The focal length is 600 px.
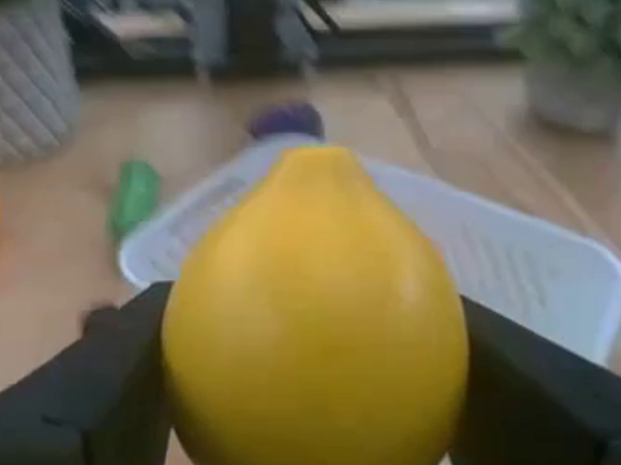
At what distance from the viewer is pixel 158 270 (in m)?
0.298

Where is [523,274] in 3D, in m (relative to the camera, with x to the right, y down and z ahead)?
(0.101, 0.020, 0.301)

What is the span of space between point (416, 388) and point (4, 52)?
0.444m

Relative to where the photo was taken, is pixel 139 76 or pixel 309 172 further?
pixel 139 76

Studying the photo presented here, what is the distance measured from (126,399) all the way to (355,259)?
3.3cm

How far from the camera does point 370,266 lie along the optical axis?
0.254 ft

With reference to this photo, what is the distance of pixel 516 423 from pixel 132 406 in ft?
0.159

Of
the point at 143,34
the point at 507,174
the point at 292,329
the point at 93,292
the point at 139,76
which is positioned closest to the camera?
the point at 292,329

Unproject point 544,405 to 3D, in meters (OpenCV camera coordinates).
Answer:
(0.027, 0.020, 0.074)

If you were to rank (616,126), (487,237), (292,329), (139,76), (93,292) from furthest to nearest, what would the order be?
(139,76) → (616,126) → (93,292) → (487,237) → (292,329)

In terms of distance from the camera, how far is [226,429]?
0.076 metres

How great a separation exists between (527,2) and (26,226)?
1.464 feet

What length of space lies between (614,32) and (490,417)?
1.562ft

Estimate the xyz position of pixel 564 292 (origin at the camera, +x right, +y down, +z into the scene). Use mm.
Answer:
(116, 28, 291)

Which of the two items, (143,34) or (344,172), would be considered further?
(143,34)

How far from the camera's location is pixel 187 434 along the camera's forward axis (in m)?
0.082

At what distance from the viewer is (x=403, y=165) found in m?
0.500

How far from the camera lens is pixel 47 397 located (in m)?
0.062

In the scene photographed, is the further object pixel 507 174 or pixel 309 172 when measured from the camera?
pixel 507 174

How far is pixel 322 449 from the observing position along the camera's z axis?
2.92 inches

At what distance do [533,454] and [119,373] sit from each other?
0.051m

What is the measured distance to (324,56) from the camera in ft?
2.068

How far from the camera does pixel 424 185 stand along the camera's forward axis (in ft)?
1.061
